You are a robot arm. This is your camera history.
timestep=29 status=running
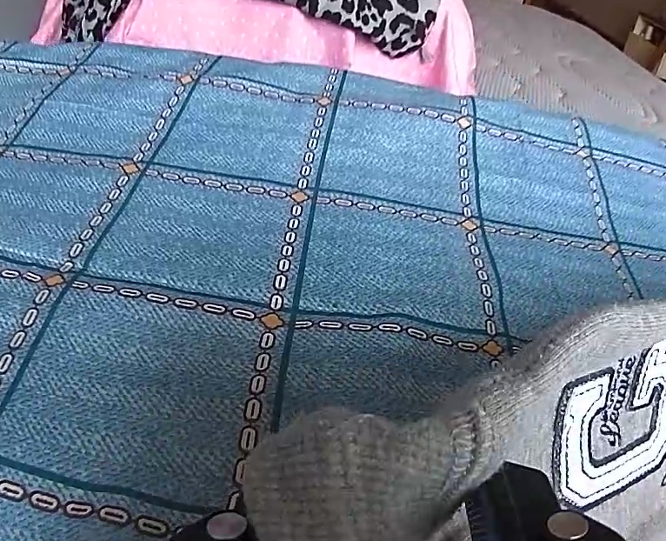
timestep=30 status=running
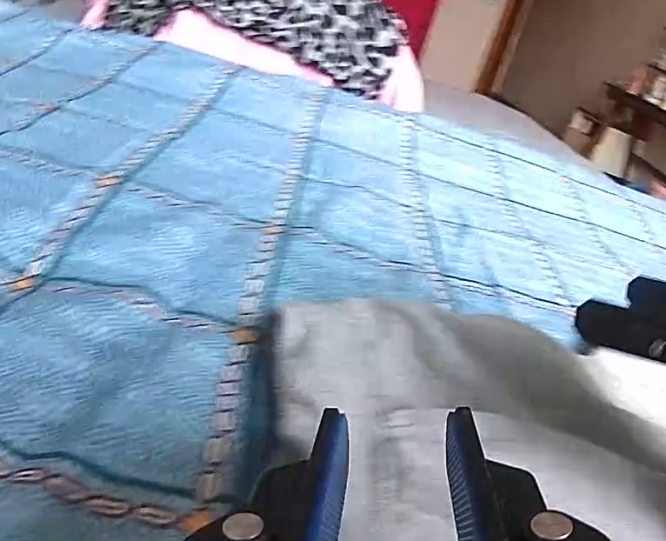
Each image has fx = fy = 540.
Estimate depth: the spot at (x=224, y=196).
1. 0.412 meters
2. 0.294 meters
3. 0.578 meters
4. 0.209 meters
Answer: 1. 0.412 meters
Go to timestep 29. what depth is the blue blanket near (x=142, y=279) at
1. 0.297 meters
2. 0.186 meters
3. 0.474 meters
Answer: 1. 0.297 meters
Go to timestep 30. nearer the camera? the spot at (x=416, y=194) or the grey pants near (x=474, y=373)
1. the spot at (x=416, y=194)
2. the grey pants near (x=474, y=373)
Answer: 2. the grey pants near (x=474, y=373)
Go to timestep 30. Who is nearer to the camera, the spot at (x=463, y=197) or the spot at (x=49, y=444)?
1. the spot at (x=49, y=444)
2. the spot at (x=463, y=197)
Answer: 1. the spot at (x=49, y=444)
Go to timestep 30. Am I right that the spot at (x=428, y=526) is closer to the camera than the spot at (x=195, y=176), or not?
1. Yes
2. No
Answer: 1. Yes
